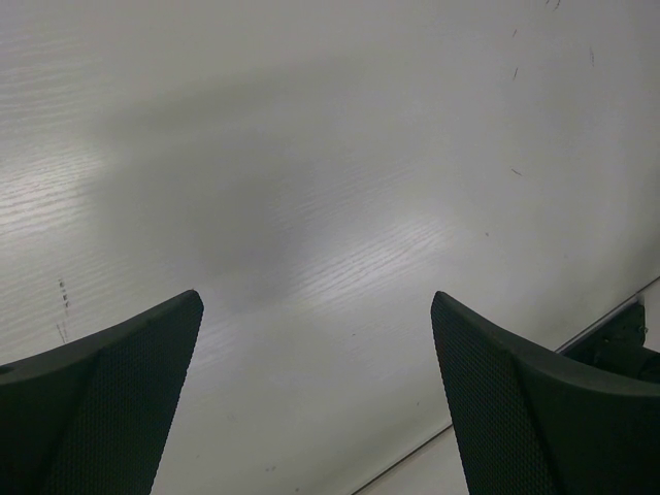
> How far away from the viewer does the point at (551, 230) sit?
Its depth is about 462 millimetres.
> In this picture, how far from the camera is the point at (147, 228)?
I'd estimate 273 millimetres.
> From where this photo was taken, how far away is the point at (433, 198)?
The depth is 377 millimetres.
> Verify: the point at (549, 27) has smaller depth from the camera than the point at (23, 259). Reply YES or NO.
NO
